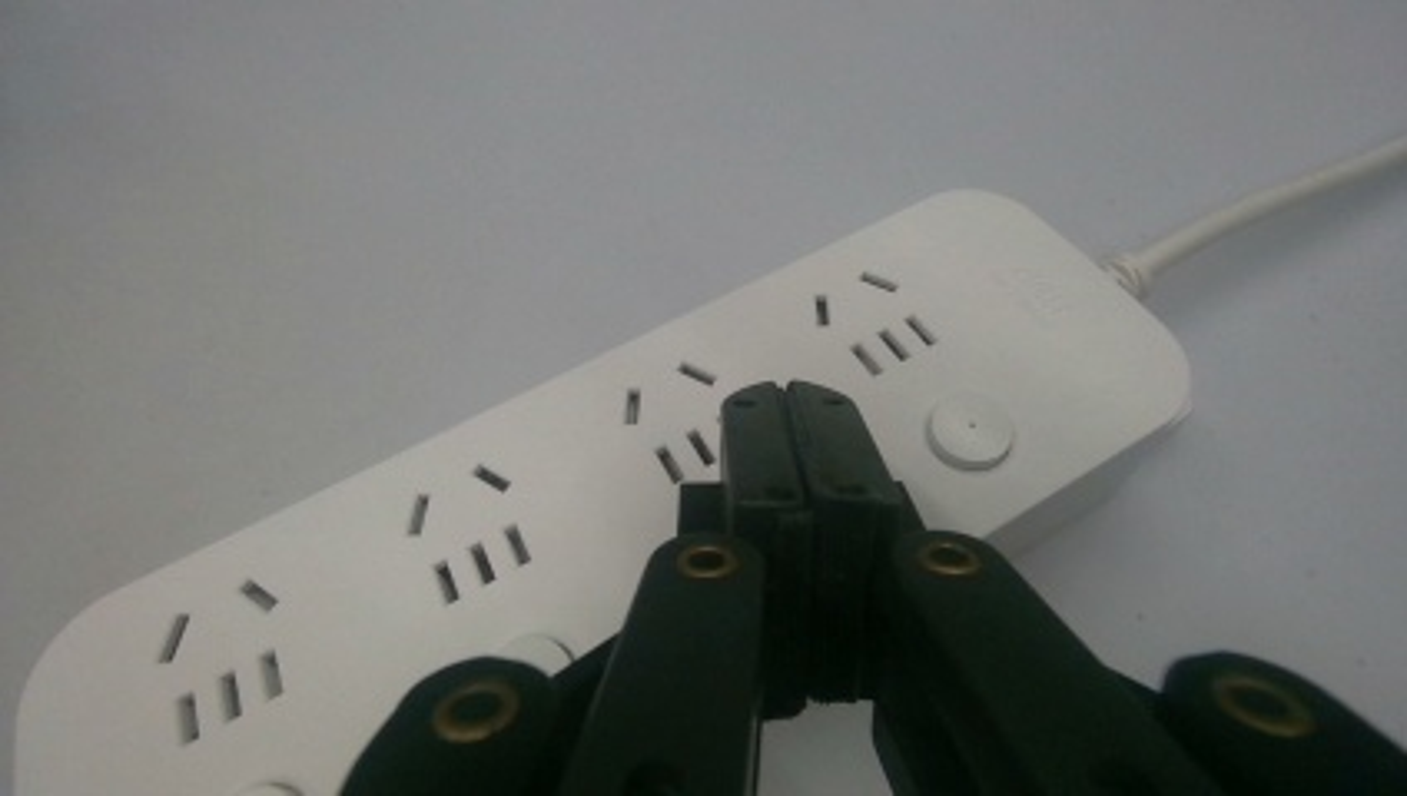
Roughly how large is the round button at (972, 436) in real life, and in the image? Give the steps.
Actual size ≈ 1.4 cm
Edges: (933, 410), (1002, 456)
Size in pixels = sqrt((1002 - 933)^2 + (456 - 410)^2) = 83 px
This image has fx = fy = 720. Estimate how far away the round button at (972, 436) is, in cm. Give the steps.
Depth = focal length * actual size / size in pixels = 720 * 1.4 / 83 = 12.1 cm
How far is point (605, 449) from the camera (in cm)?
13.0
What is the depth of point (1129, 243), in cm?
18.6
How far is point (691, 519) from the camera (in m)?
0.087
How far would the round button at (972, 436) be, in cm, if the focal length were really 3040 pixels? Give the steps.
Depth = focal length * actual size / size in pixels = 3040 * 1.4 / 83 = 51.3 cm
